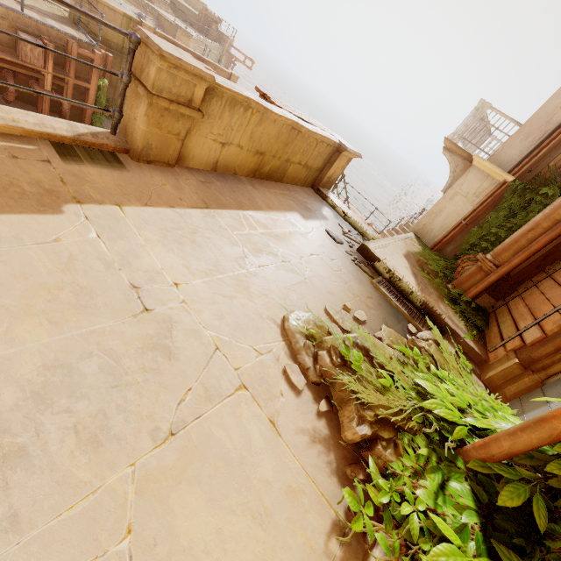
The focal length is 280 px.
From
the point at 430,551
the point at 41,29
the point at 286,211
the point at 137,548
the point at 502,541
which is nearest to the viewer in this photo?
the point at 137,548

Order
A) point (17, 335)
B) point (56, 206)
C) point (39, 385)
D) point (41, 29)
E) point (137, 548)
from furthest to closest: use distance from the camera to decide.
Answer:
1. point (41, 29)
2. point (56, 206)
3. point (17, 335)
4. point (39, 385)
5. point (137, 548)

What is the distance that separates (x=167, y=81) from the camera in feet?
9.20

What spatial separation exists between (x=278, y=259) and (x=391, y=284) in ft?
7.84

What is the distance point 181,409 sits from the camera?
1623 mm

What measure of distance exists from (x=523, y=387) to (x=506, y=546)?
2.59 m

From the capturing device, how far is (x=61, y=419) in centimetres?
131

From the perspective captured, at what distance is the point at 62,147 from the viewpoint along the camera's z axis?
8.82 ft

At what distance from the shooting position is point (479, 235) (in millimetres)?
7219

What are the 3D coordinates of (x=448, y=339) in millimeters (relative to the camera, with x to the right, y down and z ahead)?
(2595, 915, 4336)

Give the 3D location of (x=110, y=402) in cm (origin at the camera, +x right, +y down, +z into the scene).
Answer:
(-89, 64, 146)

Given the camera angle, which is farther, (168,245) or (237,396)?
(168,245)

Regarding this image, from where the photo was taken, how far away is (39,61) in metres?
8.78

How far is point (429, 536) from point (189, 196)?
3.61 metres

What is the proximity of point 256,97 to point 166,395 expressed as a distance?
3.83 m

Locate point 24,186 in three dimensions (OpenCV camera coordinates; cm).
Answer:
(-194, -71, 212)

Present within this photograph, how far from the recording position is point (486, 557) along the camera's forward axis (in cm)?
168

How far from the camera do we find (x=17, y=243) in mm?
1788

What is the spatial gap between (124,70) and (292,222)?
2.70 meters

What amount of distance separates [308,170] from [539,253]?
4.81 metres

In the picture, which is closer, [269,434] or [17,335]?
[17,335]

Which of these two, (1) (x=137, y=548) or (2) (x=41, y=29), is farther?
(2) (x=41, y=29)

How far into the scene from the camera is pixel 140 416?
4.88 feet
